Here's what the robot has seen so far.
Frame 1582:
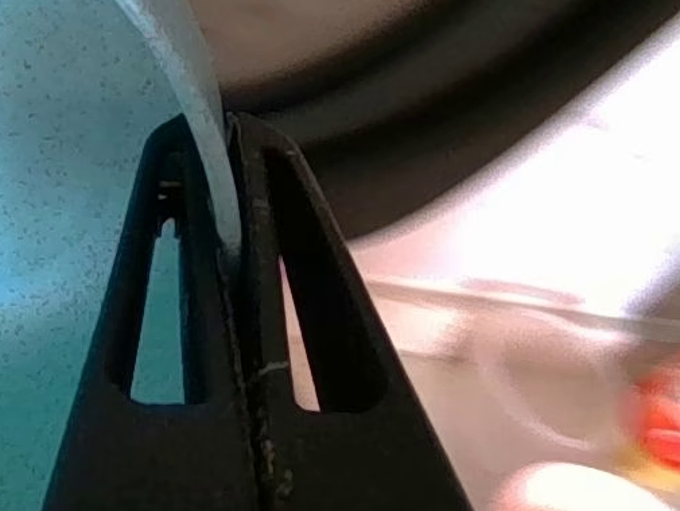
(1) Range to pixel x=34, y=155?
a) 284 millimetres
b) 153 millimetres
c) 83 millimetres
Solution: b) 153 millimetres
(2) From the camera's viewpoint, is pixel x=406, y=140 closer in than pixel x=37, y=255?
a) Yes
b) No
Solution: b) No
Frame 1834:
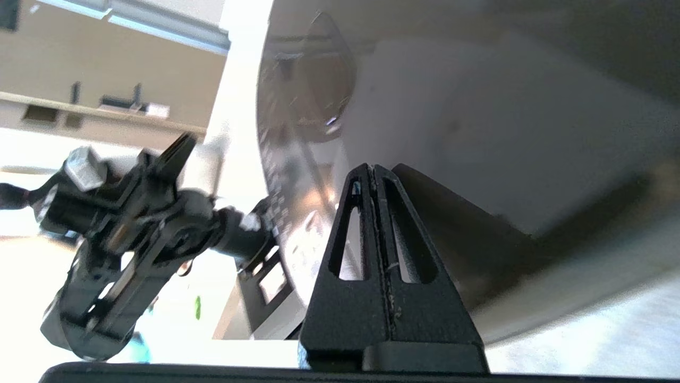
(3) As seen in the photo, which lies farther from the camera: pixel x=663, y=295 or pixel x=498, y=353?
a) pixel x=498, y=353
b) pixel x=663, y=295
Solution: a) pixel x=498, y=353
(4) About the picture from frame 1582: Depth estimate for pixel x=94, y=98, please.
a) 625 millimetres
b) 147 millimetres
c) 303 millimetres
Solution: b) 147 millimetres
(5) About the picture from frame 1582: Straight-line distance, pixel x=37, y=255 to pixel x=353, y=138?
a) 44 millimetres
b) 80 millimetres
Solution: b) 80 millimetres
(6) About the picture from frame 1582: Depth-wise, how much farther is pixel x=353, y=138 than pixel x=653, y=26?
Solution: 28 millimetres
